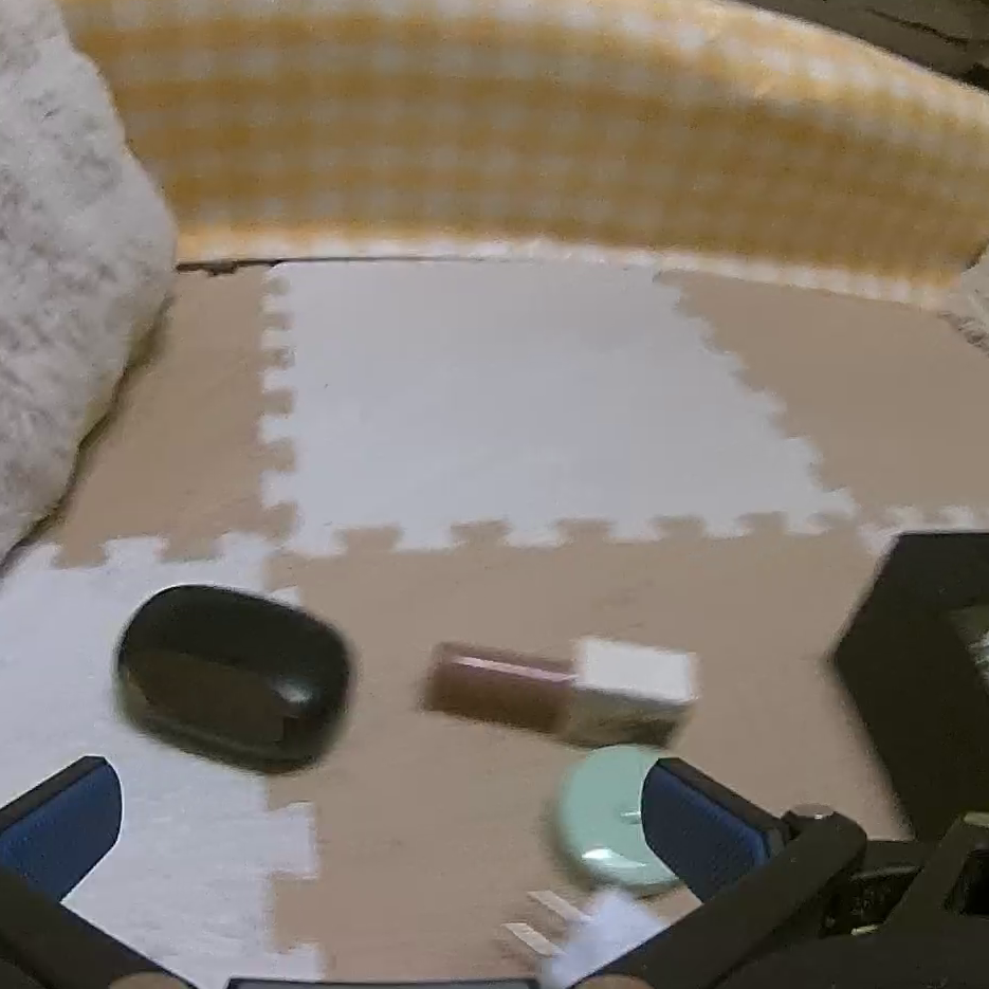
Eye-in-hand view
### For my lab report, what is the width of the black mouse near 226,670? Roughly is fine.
Around 0.05 m, I'd say.

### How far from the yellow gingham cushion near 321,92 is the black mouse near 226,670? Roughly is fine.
My estimate is 0.39 m.

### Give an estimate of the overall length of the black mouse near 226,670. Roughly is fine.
Best guess, 0.08 m.

